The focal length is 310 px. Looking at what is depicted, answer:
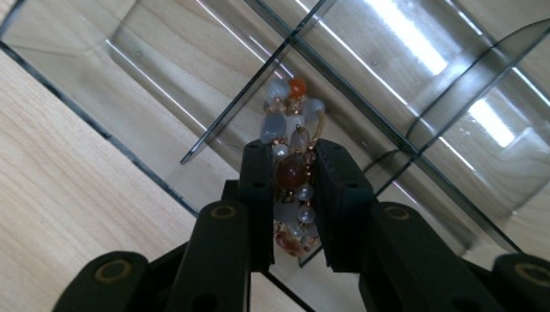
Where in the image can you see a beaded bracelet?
(291, 170)

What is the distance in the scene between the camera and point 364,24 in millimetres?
121

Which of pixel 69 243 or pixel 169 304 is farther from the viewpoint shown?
pixel 69 243

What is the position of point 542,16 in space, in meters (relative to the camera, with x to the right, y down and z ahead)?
(0.100, -0.052, 0.117)

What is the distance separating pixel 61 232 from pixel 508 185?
206mm

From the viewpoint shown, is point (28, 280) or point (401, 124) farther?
point (28, 280)

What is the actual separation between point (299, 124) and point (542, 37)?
0.09 meters

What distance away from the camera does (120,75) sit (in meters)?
0.13

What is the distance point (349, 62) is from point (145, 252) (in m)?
0.13

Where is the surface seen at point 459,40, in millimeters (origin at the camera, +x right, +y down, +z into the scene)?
(72, -45, 120)

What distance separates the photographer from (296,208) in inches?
3.83

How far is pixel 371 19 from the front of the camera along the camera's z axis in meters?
0.12

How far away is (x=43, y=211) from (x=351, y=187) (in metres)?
0.15

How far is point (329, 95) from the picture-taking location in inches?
5.00

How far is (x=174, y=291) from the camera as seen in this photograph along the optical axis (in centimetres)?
4.9

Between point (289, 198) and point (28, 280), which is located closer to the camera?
point (289, 198)

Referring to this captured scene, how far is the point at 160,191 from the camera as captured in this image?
0.459 ft

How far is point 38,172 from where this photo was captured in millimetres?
141
